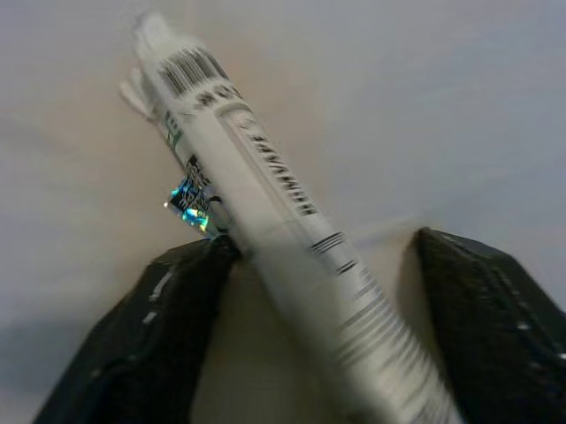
Determine the distance from the point at (132, 193) to the white pen at (265, 203). Use cm. It's about 4 cm.
Determine the distance from the point at (360, 310) to the point at (252, 267). Use cm. It's about 3 cm.
Determine the distance from the point at (283, 274) to the point at (217, 326). Use cm. It's about 2 cm.
Determine the distance from the point at (186, 310) to the point at (187, 153). Use cm. It's about 4 cm.
